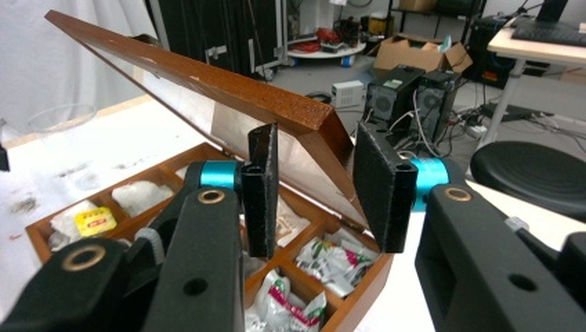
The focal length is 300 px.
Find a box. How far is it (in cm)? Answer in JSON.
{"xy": [408, 50], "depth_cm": 227.1}
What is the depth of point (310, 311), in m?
0.203
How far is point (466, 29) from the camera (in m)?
2.419
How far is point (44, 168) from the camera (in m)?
0.430
